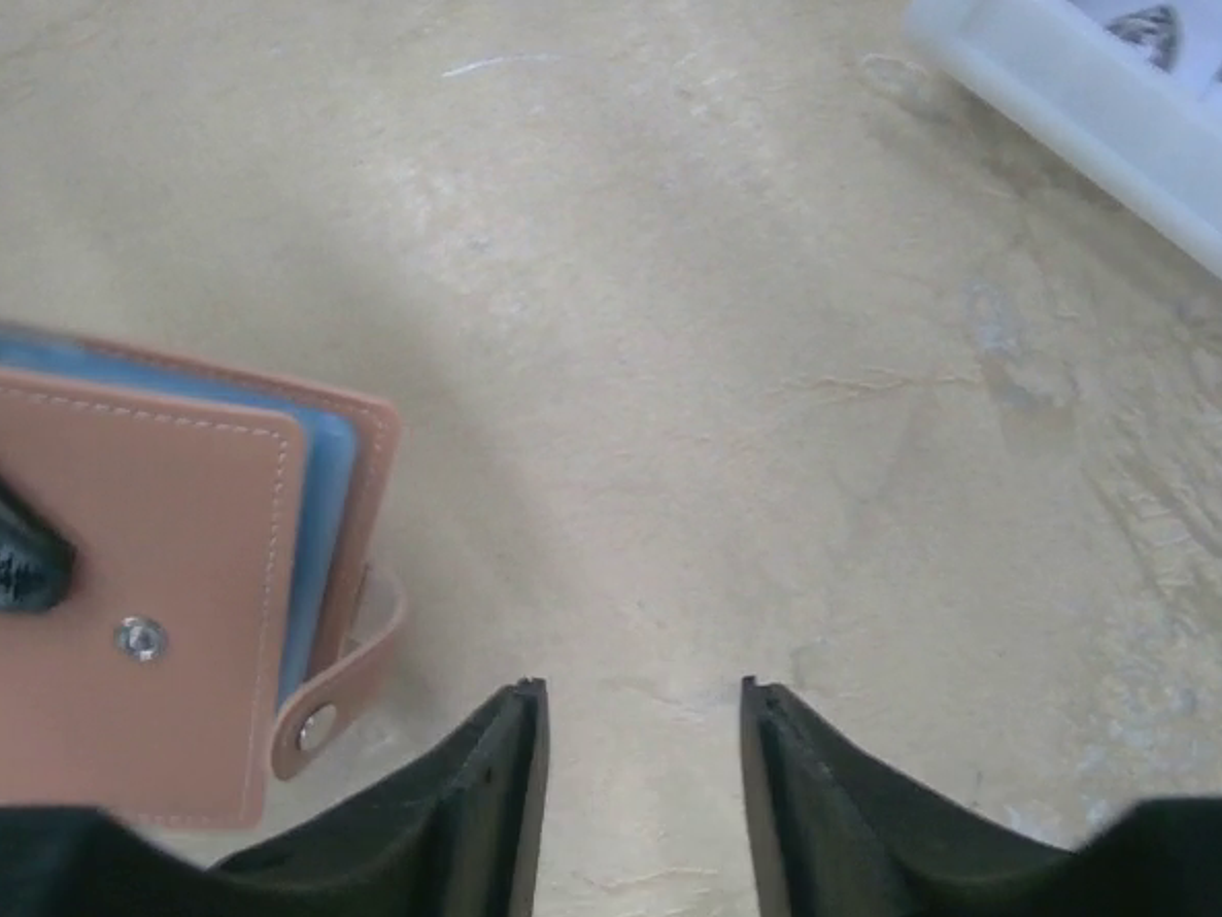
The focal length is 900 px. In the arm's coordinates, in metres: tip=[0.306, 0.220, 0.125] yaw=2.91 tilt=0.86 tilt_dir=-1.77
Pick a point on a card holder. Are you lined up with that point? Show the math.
Card holder: pixel (128, 701)
Going straight down, the gripper lands at: (661, 679)
Error right in the image ~ -0.101 m
Error up in the image ~ 0.002 m
Image right, in the arm's axes = (cos(yaw), sin(yaw)) = (cos(2.91), sin(2.91)) = (-0.973, 0.230)
Image up, in the arm's axes = (-sin(yaw), cos(yaw)) = (-0.230, -0.973)
Move = error right * image right + error up * image up = -0.101 * (-0.973, 0.230) + 0.002 * (-0.230, -0.973) = (0.098, -0.025) m
New position = tip + move = (0.306, 0.220) + (0.098, -0.025) = (0.404, 0.195) m
Distance to move = sqrt(0.098**2 + (-0.025)**2) = 0.101 m
Lined up (within 0.02 m)? 0.101 >= 0.02, so no
